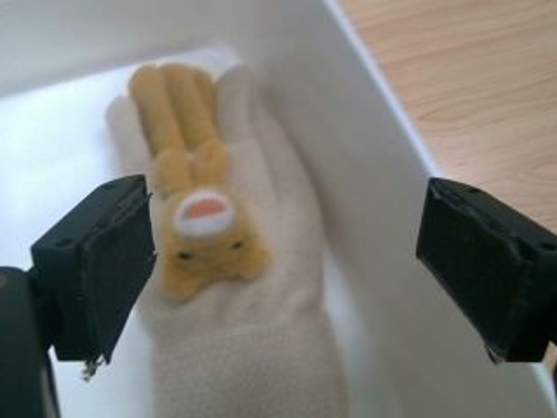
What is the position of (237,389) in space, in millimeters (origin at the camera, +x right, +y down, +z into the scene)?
(-15, 65, 136)

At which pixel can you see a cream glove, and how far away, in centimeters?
(258, 288), 14.5 centimeters

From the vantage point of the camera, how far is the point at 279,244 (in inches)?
6.06

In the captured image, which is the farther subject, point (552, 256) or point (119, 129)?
point (119, 129)

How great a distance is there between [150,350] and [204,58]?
180mm

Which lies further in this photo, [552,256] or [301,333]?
[301,333]

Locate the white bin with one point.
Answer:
(380, 131)

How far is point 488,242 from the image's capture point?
0.081 m

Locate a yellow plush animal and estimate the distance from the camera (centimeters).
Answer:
[195,225], 13.2 centimeters

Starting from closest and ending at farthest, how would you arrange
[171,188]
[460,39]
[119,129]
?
1. [171,188]
2. [119,129]
3. [460,39]

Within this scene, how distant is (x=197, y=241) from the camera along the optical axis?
13.2cm

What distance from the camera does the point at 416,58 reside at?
26.5 cm

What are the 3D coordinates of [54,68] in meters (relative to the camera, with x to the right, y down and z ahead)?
(-0.133, -0.083, 0.217)

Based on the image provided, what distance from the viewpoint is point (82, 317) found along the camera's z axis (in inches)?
2.79

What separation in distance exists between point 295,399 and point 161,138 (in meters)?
0.129

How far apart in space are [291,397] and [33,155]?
18.3 centimetres

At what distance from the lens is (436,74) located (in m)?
0.262

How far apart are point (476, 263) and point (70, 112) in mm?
221

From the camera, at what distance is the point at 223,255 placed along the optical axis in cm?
13.7

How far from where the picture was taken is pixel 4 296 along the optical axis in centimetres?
6.3
